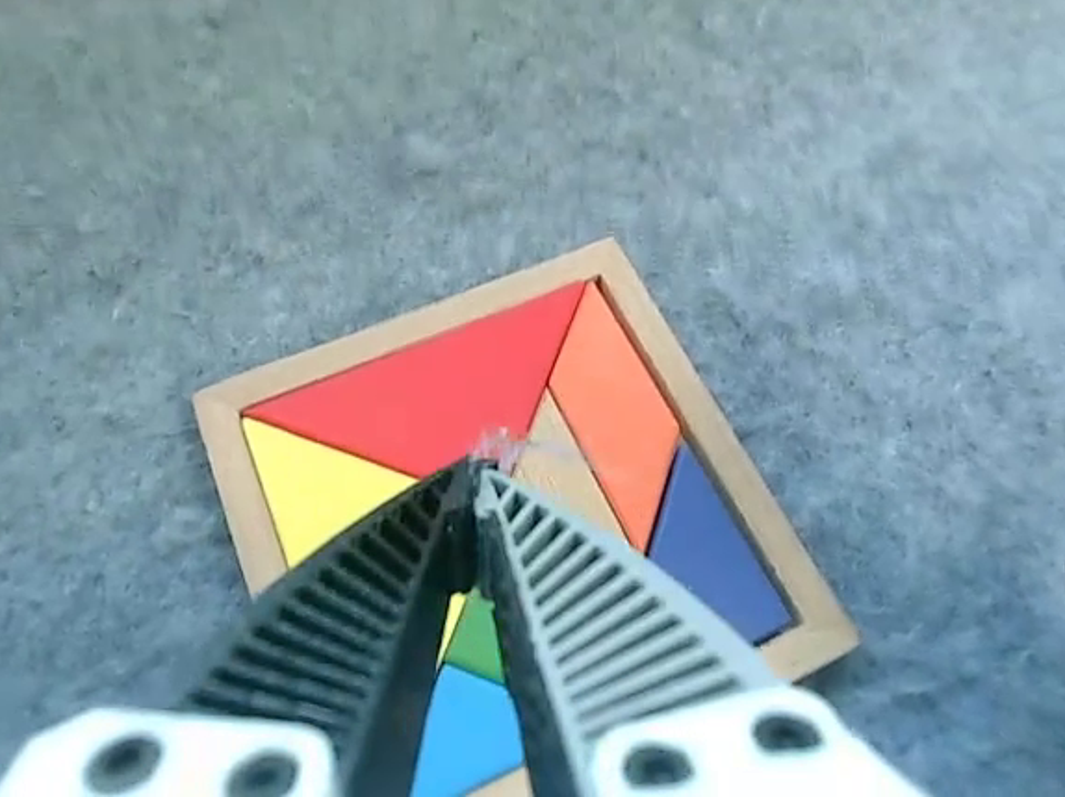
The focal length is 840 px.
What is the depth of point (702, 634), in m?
0.09
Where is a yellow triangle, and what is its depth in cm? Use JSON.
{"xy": [310, 488], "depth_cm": 20.5}
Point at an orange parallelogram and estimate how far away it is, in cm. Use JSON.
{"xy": [615, 410], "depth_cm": 21.6}
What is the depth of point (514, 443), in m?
0.21
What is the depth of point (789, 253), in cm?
25.2
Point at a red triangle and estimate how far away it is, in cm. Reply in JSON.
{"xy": [431, 390], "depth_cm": 21.8}
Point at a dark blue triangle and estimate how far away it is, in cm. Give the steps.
Location: (718, 545)
Edge pixels: (665, 492), (760, 642)
Size in pixels = sqrt((760 - 665)**2 + (642 - 492)**2) = 178 px
Actual size ~ 4.0 cm
Depth = focal length * actual size / size in pixels = 840 * 4.0 / 178 = 18.9 cm
